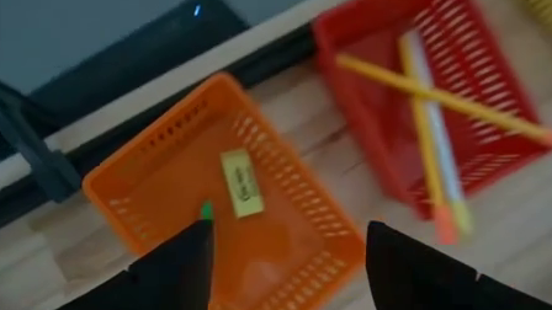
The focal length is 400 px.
**What's the camera depth reading for pixel (408, 86)?**
about 28.8cm

**Along the viewing direction, how far away is pixel (545, 99)?**
about 34.4cm

**Do you think pixel (129, 218) or pixel (461, 276) is closer to the camera?**
pixel (461, 276)

